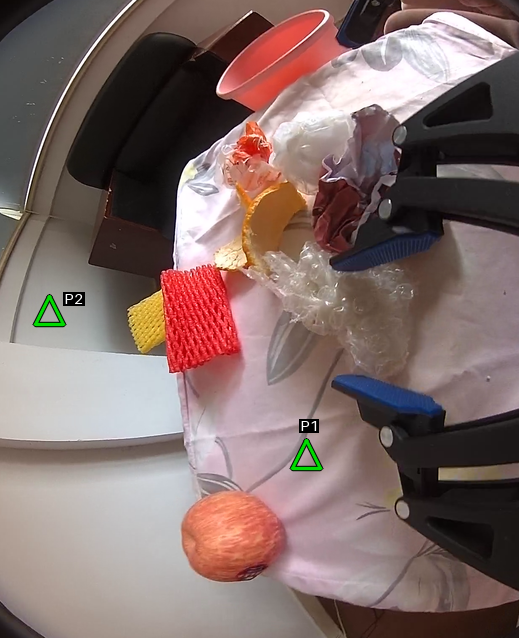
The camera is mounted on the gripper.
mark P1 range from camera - 15.7cm
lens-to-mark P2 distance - 82.5cm
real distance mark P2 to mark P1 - 113.7cm
